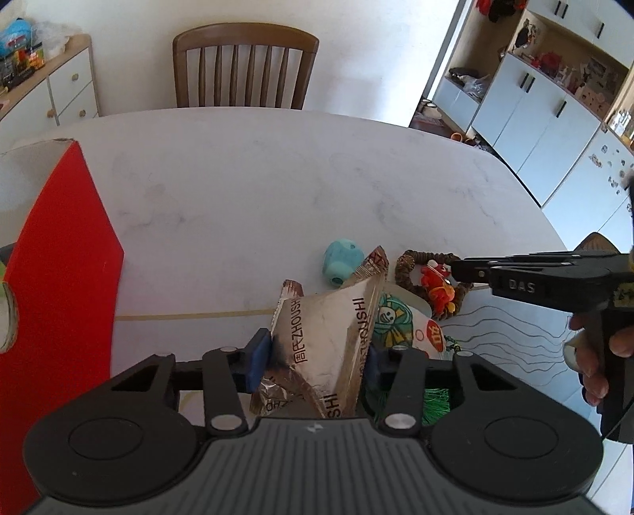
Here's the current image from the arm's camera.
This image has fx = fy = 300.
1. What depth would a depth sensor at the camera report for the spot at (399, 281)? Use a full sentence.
The distance from the camera to the spot at (399, 281) is 9.2 inches.
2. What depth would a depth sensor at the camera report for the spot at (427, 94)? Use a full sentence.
The distance from the camera to the spot at (427, 94) is 97.5 inches.
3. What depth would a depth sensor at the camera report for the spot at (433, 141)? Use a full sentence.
The distance from the camera to the spot at (433, 141) is 16.6 inches.
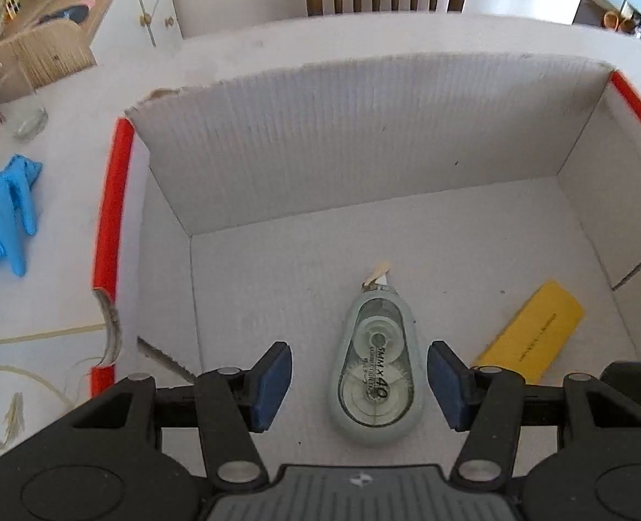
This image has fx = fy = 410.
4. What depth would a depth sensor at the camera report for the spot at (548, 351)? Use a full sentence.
The distance from the camera to the spot at (548, 351) is 7.3 inches.
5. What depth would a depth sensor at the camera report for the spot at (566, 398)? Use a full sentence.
The distance from the camera to the spot at (566, 398) is 3.1 inches.
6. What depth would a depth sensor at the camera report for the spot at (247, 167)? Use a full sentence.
The distance from the camera to the spot at (247, 167) is 8.9 inches.
